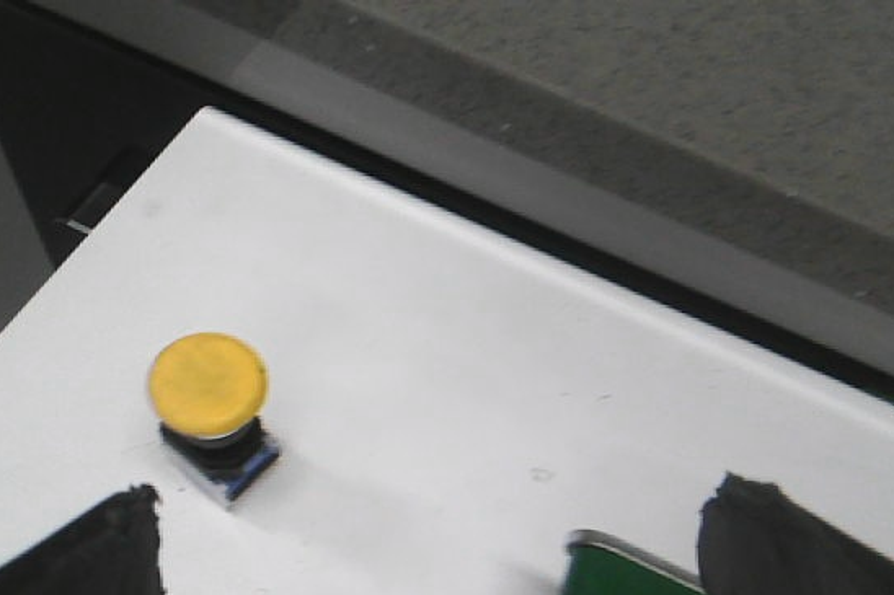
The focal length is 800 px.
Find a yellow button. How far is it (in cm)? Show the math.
Pixel: (208, 382)
Edge pixels: (149, 385), (266, 385)
Apparent size = 266 - 149 = 117 px
Actual size ≈ 3.7 cm
Distance = focal length × actual size / apparent size = 800 × 3.7 / 117 = 25.3 cm
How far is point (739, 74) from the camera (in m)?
0.350
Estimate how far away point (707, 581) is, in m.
0.106
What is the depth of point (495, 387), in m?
0.362
